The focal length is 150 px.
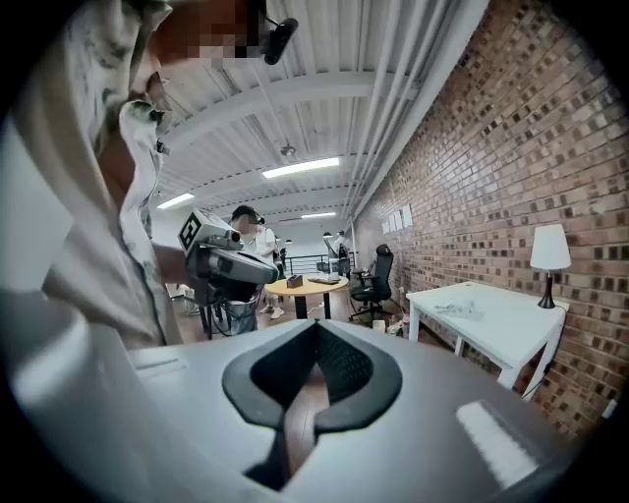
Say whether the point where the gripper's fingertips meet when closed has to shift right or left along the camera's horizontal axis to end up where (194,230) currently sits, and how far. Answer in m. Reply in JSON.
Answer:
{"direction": "left", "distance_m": 0.175}

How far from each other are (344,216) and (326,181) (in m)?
1.368

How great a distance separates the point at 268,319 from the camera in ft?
7.494

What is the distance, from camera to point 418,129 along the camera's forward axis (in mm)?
1142

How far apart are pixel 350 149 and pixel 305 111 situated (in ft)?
3.935

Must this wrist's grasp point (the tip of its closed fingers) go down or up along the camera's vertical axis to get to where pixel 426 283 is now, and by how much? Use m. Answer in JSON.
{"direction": "down", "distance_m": 0.358}

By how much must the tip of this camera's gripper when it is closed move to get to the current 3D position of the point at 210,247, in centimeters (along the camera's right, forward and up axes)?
(-15.3, 8.7, 5.4)

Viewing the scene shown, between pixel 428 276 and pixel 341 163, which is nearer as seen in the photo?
pixel 428 276

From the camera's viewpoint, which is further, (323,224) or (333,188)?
(323,224)

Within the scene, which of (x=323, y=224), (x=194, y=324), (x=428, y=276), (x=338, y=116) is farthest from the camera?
(x=323, y=224)

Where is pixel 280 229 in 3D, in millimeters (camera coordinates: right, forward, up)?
(-1265, 4921, 626)

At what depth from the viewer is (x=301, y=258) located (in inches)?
189.09

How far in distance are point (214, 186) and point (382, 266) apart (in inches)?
153.50

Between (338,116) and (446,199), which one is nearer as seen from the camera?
(446,199)

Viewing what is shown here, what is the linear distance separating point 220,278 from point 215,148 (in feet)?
9.226

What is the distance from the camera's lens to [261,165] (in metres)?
2.677

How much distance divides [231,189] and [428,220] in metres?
3.618

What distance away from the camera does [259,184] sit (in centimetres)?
289.1

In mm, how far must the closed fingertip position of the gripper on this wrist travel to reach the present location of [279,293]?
1307

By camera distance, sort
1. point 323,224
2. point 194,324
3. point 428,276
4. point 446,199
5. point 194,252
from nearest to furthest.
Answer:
1. point 194,252
2. point 446,199
3. point 428,276
4. point 194,324
5. point 323,224

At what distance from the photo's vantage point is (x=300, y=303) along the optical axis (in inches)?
58.61

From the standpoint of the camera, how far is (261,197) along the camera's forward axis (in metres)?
4.387

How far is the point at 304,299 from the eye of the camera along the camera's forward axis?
4.890 ft

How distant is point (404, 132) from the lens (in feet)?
4.585

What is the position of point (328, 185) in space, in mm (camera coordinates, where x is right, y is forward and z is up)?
(305, 3941, 1749)

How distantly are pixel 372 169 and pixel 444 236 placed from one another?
215.3cm

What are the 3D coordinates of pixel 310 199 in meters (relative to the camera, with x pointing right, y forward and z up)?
(-0.230, 4.273, 1.424)
